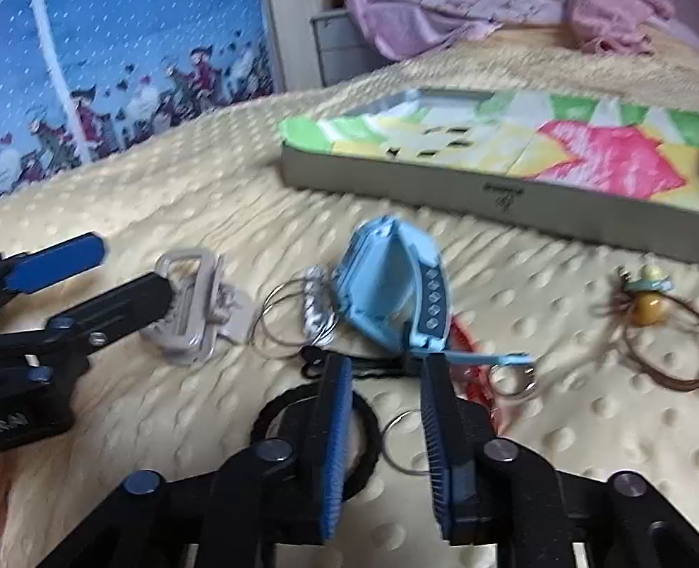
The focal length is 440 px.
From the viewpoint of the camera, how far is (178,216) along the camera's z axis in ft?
0.988

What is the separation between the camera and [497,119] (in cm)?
42.6

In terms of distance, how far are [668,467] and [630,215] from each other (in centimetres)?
13.8

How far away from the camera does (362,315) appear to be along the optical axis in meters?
0.217

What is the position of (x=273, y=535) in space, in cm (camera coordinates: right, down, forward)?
(-1.4, 4.4, 6.6)

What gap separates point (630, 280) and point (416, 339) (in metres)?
0.120

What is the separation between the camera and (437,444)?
86 millimetres

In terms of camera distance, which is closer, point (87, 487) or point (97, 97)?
point (87, 487)

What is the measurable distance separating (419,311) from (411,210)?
114 mm

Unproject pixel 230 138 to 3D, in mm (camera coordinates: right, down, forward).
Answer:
(-130, -155, 437)

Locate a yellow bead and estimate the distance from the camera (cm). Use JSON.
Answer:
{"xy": [644, 309], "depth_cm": 17.3}

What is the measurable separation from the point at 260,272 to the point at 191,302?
51 mm

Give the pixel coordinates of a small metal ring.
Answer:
(398, 444)

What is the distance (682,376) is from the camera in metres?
0.138

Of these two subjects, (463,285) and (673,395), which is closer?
(673,395)

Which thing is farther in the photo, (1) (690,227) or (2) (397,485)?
(1) (690,227)

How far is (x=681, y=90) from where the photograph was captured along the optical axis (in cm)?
53.3

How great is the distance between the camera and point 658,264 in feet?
0.644

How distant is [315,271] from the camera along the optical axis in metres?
0.252
